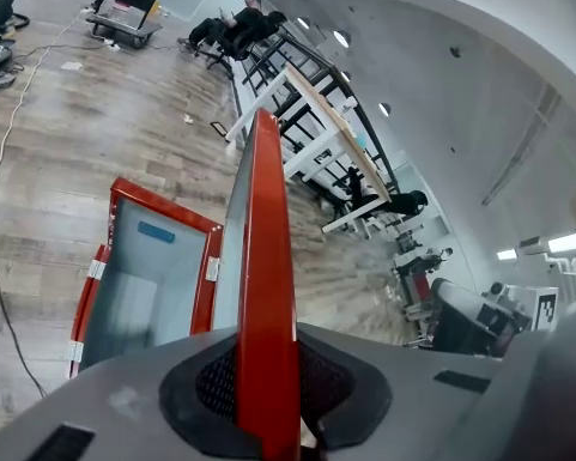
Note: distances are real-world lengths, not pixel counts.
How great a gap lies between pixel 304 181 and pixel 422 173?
19.571 ft

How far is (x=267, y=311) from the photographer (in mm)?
77

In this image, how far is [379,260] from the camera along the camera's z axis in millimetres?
3607

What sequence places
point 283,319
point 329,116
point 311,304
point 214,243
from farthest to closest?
point 311,304, point 329,116, point 214,243, point 283,319

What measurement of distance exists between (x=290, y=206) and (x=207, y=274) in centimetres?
145.9

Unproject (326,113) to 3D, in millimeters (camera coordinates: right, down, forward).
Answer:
(187, -543, 762)

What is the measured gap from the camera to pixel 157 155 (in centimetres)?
80.0

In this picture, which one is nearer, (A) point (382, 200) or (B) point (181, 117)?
(B) point (181, 117)

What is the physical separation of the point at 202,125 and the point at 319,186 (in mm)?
1690

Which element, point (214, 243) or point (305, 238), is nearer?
point (214, 243)

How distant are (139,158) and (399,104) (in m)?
6.923

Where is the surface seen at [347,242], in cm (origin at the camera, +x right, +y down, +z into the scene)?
(83.3, 16.3, 248.6)

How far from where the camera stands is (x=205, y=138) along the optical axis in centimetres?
117.3

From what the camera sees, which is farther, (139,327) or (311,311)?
(311,311)

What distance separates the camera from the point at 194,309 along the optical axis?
0.203 meters

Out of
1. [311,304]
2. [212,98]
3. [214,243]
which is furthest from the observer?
[212,98]

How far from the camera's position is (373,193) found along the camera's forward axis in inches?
76.93

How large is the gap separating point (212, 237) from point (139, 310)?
1.594ft

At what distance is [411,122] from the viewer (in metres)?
4.791

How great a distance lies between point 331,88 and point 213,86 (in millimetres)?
1333

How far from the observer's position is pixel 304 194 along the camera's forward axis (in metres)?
2.054

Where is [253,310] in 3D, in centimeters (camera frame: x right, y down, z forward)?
(-1.5, 3.5, 7.4)

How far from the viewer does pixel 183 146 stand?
0.977m
